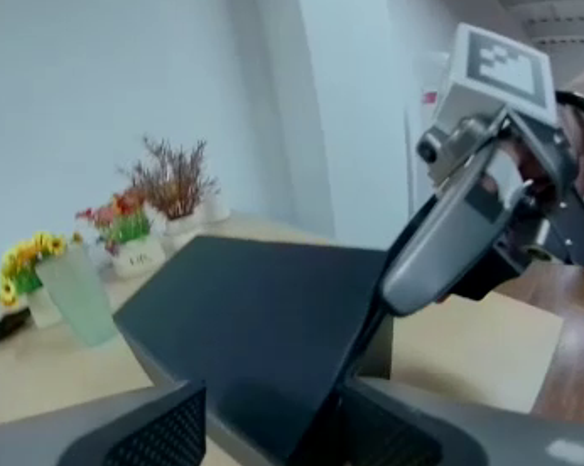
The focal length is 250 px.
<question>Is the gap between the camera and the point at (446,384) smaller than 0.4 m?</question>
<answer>Yes.</answer>
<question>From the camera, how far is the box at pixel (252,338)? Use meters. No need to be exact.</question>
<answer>0.12 m.</answer>
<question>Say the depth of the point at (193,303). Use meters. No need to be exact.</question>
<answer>0.15 m.</answer>
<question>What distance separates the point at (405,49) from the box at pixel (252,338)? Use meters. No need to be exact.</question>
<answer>1.78 m.</answer>
